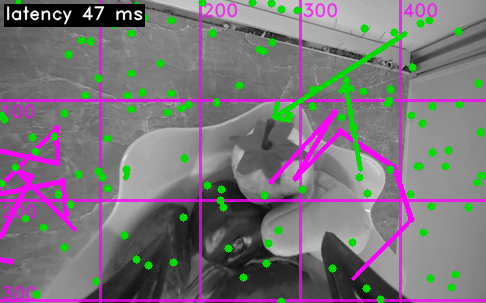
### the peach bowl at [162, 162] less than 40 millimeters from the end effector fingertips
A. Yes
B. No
B

